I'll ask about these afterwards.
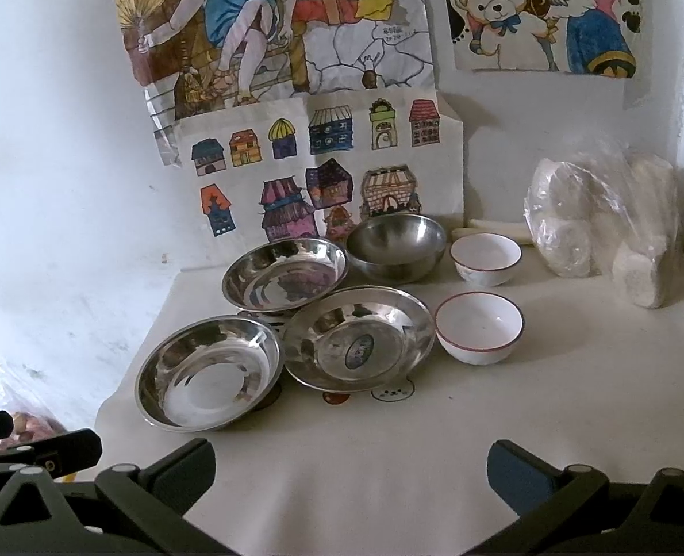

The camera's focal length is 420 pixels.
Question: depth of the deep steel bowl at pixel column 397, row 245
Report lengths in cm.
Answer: 55.3 centimetres.

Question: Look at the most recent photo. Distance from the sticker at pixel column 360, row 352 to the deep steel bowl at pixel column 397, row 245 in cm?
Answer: 17.0 centimetres.

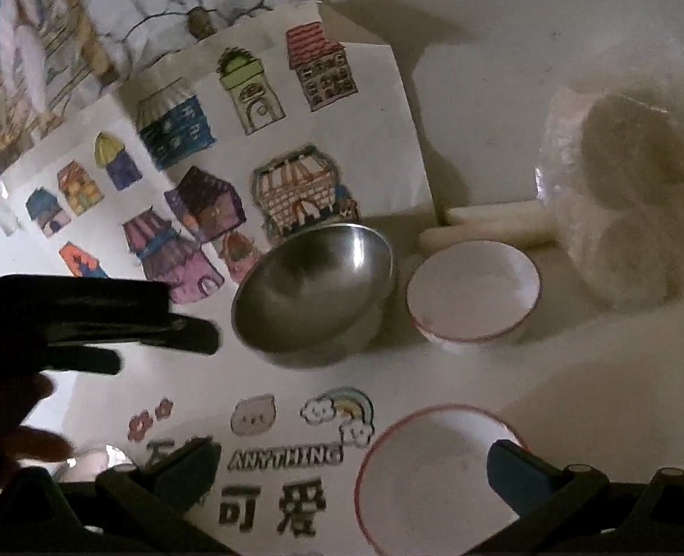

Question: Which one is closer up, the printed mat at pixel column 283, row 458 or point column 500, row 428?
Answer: Point column 500, row 428.

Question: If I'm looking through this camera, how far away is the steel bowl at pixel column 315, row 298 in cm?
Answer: 32.4 centimetres.

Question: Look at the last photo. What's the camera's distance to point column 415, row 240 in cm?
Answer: 35.5 centimetres.

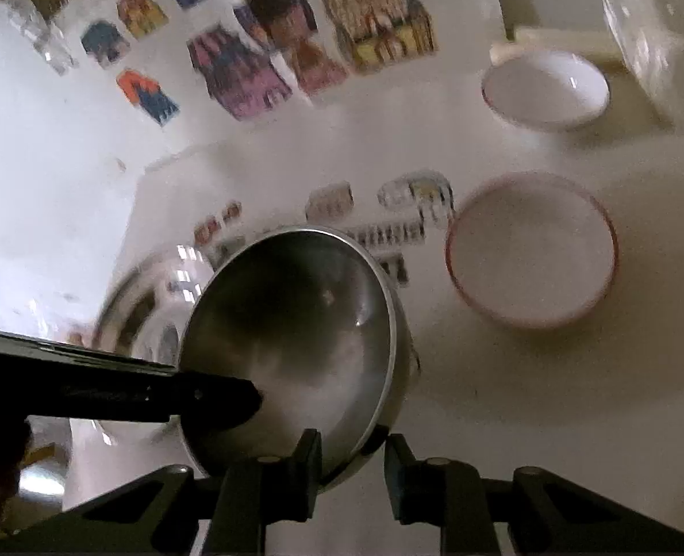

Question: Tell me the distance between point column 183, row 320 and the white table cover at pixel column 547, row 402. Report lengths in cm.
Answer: 27.6 centimetres.

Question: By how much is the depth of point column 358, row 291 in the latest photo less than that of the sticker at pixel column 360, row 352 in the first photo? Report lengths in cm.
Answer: 26.3 centimetres.

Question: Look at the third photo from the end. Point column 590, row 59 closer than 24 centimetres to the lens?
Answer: No.

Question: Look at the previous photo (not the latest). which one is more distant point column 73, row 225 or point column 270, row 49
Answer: Point column 73, row 225.

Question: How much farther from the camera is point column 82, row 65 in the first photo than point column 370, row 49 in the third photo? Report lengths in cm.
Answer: 13.9 centimetres.

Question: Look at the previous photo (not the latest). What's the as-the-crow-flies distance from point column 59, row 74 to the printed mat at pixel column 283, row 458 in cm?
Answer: 34.7 centimetres.

